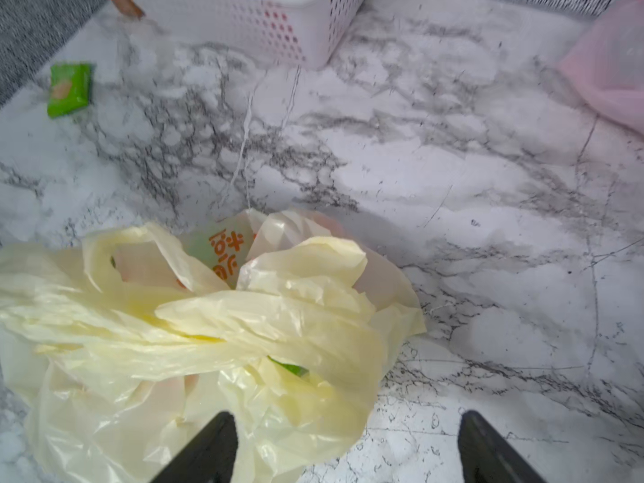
Splitting the image down the middle, would the left piece hold more or less of the yellow plastic bag at x=126, y=359 than the right piece?
=> more
The green snack packet at x=69, y=75 would end up on which side, left or right, if the picture were turned through 180°?
=> right
